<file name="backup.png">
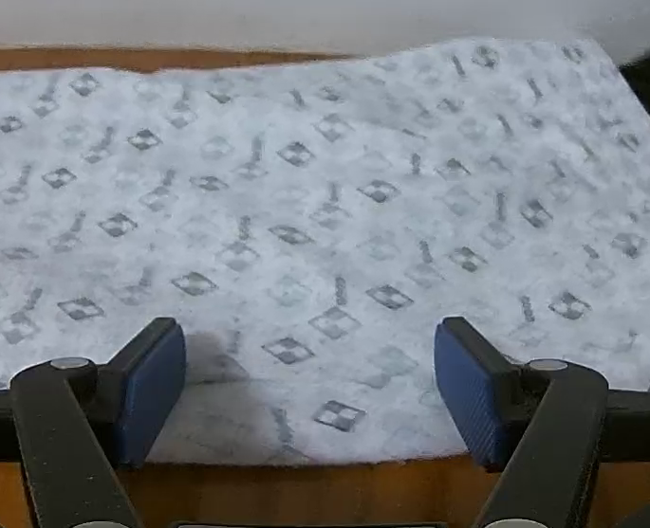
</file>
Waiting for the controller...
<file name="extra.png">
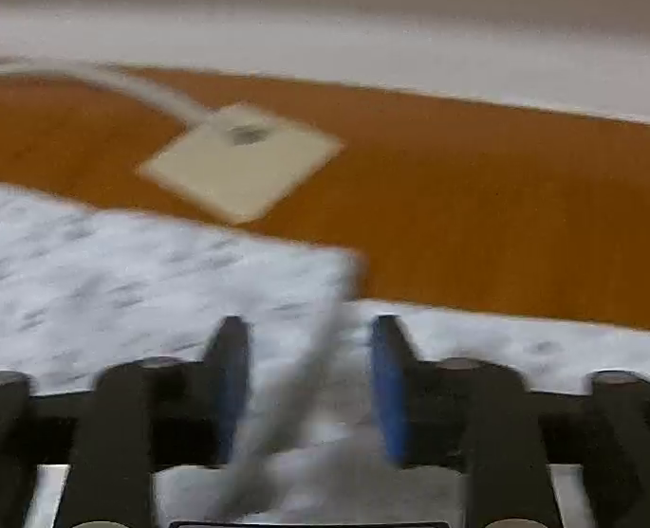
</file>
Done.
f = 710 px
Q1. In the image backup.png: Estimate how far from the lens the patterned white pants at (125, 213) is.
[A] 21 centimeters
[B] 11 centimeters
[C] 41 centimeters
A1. A

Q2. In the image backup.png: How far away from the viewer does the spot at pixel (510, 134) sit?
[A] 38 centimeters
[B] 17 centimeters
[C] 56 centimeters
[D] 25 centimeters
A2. D

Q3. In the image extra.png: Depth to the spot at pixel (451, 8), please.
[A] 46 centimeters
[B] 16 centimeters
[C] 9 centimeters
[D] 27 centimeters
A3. D

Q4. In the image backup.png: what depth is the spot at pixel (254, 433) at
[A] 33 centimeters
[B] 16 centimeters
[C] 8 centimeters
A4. B

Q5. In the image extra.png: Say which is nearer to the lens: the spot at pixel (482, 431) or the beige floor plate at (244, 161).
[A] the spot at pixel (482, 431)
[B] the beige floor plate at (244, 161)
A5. A

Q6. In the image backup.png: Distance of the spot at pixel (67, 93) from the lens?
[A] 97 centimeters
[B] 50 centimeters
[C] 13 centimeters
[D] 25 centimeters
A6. D

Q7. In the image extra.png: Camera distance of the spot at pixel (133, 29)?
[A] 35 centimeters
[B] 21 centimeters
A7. A

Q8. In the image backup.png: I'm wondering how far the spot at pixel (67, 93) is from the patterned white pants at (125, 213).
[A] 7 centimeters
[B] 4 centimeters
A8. A

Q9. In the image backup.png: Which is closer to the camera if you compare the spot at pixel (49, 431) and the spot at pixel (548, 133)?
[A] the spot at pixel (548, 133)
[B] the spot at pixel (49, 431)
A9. B

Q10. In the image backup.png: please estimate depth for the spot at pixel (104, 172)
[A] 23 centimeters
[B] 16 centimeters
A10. A

